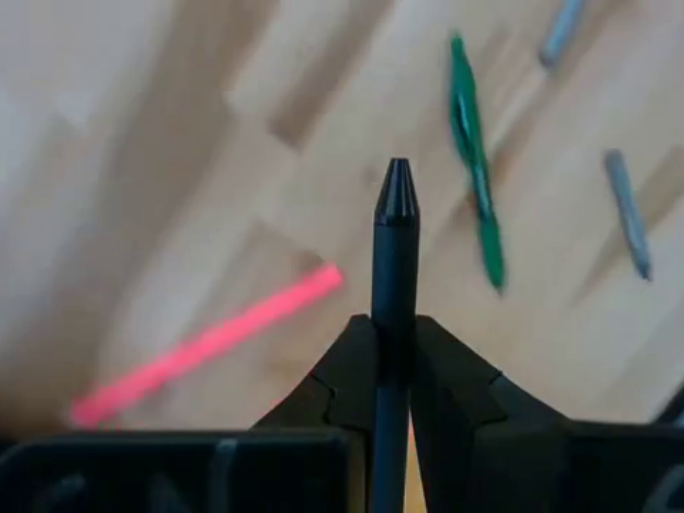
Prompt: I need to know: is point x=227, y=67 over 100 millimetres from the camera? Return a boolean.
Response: True

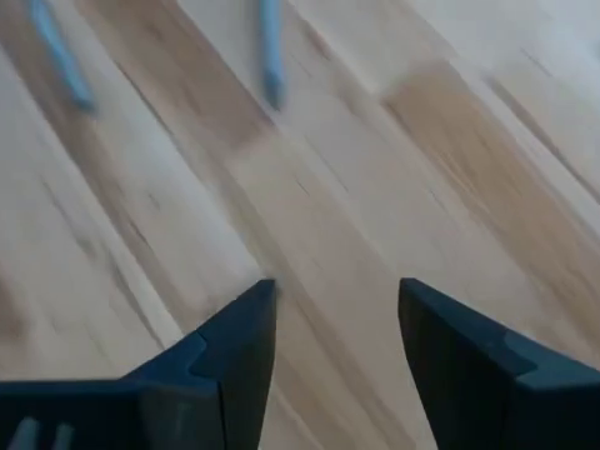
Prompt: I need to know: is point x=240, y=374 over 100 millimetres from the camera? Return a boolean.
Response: False

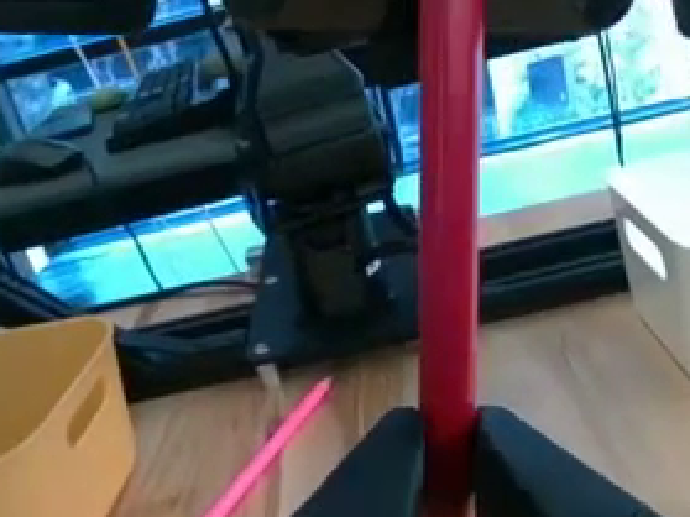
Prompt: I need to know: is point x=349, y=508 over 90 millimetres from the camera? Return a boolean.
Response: False

